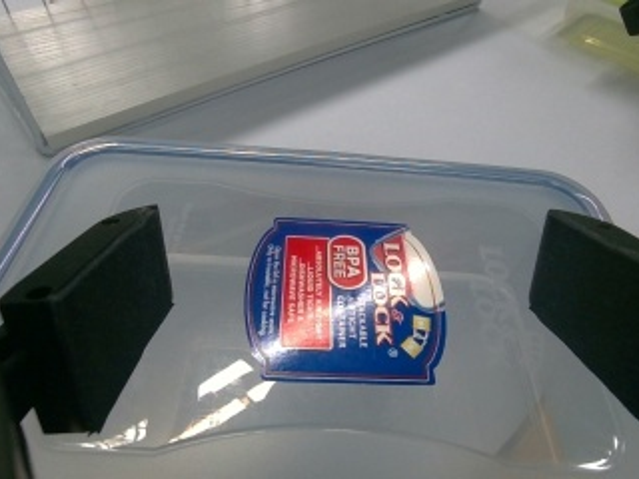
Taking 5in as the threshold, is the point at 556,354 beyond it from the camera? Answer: yes
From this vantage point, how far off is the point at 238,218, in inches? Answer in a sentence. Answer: From where the picture was taken, the point at 238,218 is about 8.9in away.
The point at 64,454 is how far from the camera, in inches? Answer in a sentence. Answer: In camera coordinates, the point at 64,454 has a depth of 5.7in.
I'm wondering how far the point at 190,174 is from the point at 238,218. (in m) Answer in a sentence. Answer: The distance of the point at 238,218 from the point at 190,174 is about 0.042m.
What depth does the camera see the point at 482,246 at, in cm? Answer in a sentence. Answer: The point at 482,246 is at a depth of 23.0cm.
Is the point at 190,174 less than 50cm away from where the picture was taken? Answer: yes
